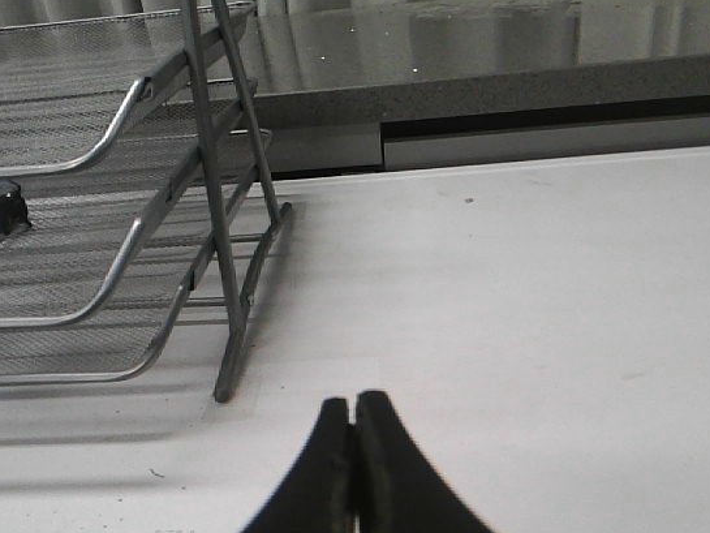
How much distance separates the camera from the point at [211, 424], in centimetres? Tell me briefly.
About 38.0 cm.
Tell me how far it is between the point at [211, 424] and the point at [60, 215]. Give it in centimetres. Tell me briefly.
Best guess: 34.6 cm.
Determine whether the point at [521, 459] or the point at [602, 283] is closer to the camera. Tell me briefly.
The point at [521, 459] is closer.
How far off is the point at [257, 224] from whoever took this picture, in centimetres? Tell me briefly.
It's roughly 59.5 cm from the lens.
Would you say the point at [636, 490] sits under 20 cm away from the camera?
nope
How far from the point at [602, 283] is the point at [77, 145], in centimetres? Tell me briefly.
The distance is about 35.7 cm.
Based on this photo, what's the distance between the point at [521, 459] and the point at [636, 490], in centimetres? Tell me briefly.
Around 5.4 cm, point to point.
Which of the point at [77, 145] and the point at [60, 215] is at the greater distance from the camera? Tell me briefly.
The point at [60, 215] is the farther one.
